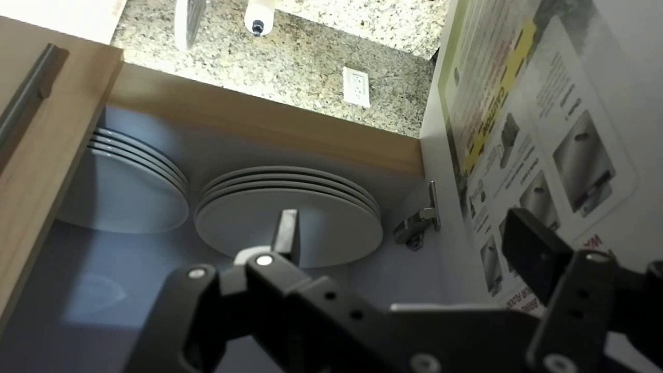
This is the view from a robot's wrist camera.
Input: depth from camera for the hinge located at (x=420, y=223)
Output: 48.1 cm.
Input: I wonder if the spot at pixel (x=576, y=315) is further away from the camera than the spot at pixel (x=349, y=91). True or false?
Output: False.
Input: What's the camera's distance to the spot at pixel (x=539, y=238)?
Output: 13.4 cm.
